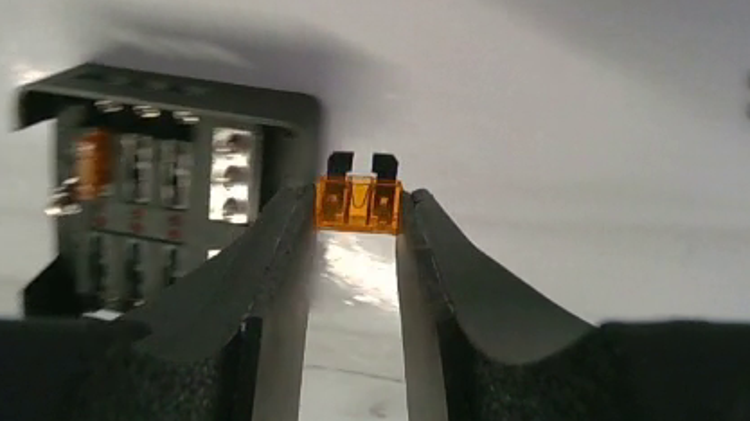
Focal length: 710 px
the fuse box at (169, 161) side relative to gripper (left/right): Left
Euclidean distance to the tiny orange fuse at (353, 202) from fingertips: 6 millimeters
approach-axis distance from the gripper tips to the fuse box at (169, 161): 43 millimeters
